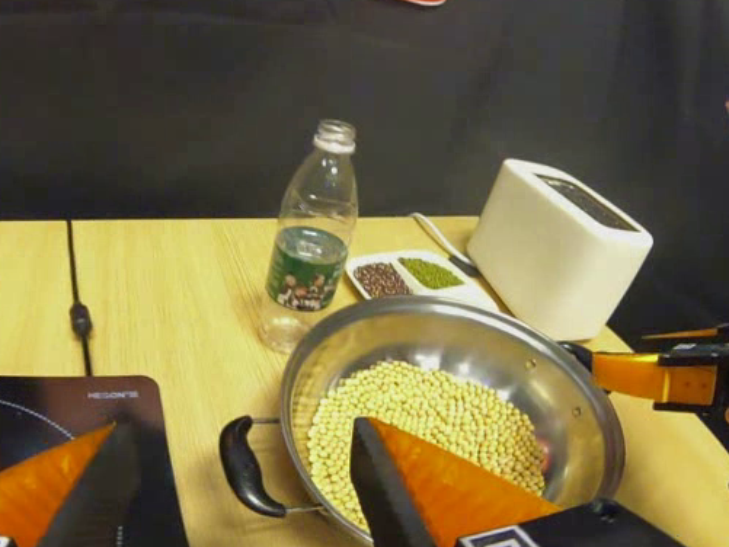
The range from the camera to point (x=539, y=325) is 527 mm.
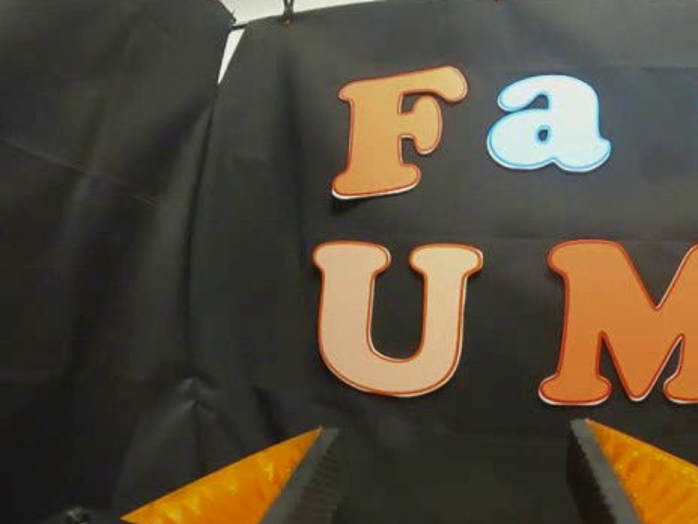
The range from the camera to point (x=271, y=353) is 894 mm.
